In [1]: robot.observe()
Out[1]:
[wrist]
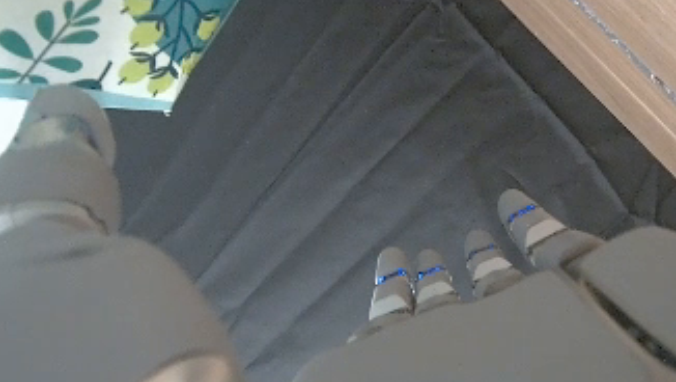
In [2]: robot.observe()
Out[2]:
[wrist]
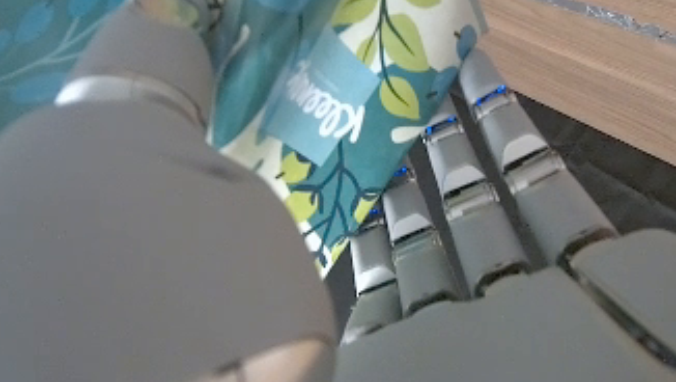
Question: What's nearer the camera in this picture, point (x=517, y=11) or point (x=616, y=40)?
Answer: point (x=616, y=40)

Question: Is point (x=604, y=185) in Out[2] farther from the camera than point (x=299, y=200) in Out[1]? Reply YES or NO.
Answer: NO

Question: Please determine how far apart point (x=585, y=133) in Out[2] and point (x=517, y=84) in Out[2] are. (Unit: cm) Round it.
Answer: 13 centimetres

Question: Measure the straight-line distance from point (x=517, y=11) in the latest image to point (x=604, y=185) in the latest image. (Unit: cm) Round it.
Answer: 26 centimetres

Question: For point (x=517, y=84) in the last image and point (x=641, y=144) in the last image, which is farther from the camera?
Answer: point (x=517, y=84) in the last image

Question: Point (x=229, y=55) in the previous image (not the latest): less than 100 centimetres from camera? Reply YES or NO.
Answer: YES

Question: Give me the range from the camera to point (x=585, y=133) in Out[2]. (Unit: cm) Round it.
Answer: 62 centimetres

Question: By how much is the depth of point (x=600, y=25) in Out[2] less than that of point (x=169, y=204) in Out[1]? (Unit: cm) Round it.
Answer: 46 centimetres

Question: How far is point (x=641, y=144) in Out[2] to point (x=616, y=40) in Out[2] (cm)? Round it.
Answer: 21 centimetres

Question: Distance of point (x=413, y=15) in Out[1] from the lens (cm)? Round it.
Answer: 68 centimetres

